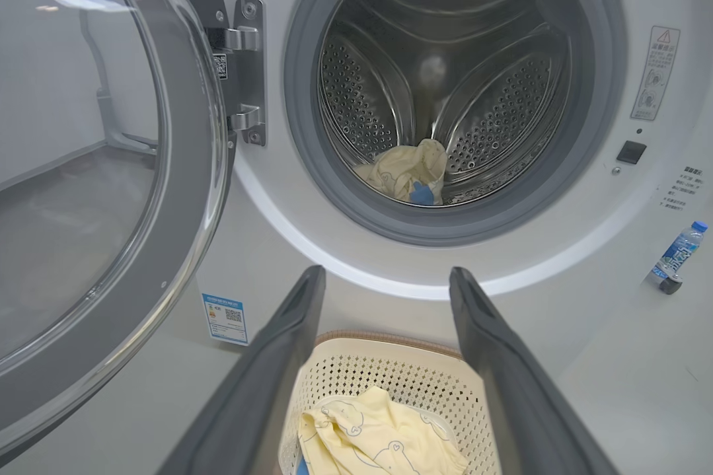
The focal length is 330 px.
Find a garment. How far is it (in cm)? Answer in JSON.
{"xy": [408, 165], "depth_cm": 49.7}
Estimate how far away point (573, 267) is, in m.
0.396
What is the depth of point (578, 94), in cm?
32.8
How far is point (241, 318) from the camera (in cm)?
52.0
